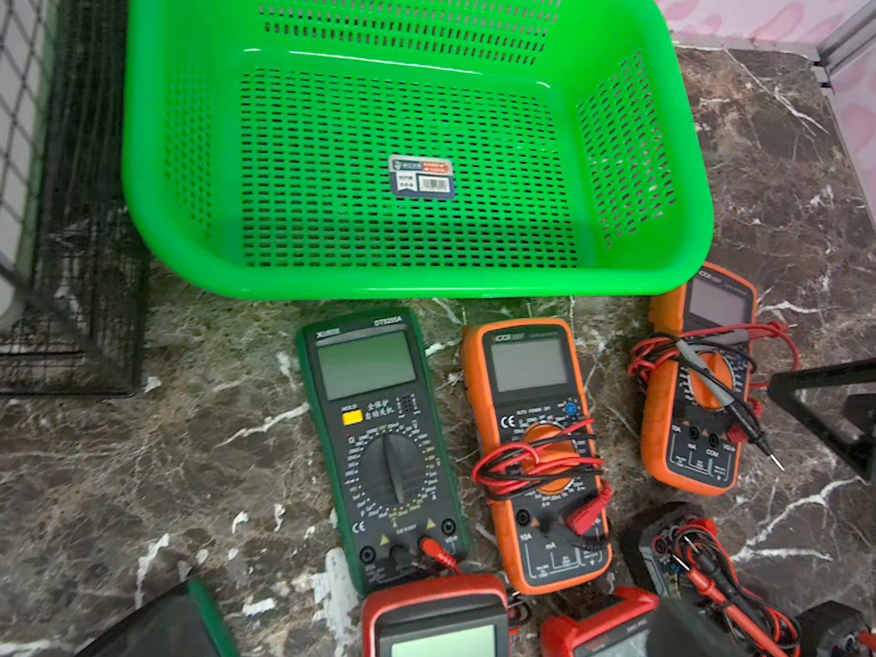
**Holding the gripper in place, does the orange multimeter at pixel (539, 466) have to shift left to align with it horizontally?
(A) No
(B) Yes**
(B)

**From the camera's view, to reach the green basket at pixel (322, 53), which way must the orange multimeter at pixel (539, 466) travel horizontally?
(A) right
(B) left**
(B)

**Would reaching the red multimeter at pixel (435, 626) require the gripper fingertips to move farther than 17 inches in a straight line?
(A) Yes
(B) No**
(B)

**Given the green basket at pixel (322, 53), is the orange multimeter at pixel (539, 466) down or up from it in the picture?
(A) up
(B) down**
(B)

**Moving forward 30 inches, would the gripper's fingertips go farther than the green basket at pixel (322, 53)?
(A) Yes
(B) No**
(A)

